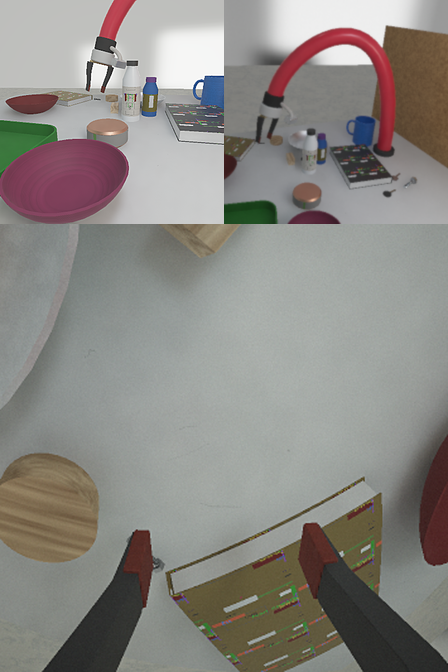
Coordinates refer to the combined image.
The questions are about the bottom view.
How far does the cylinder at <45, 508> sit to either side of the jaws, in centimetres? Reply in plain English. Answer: To be in line with the cylinder at <45, 508>, the fingertips should slide 7.8 centimetres to the left.
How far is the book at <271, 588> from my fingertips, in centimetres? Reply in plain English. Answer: The distance from the fingertips to the book at <271, 588> is 8.8 centimetres.
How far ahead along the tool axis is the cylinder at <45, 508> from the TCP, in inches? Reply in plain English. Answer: For the fingertips to be even with the cylinder at <45, 508>, the arm must advance 0.3 inches.
